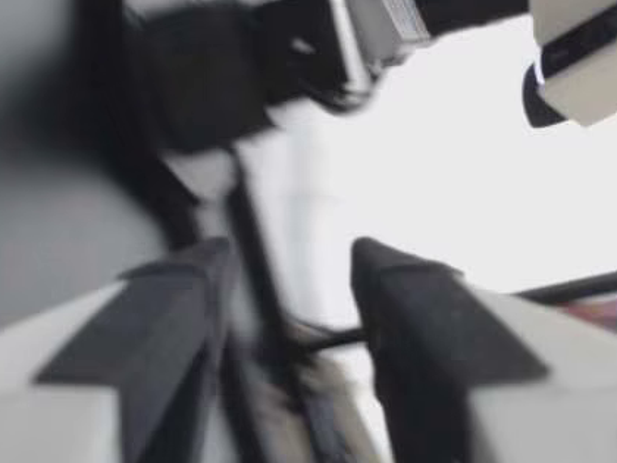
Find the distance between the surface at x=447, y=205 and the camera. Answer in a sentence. The camera is 120.5 cm from the surface at x=447, y=205.
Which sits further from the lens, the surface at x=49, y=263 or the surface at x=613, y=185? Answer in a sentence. The more distant is the surface at x=613, y=185.
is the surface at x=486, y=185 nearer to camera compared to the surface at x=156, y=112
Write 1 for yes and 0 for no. 0
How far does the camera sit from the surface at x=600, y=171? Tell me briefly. About 118.6 cm from the camera.
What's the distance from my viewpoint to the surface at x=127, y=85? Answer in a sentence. The depth is 65.3 cm.
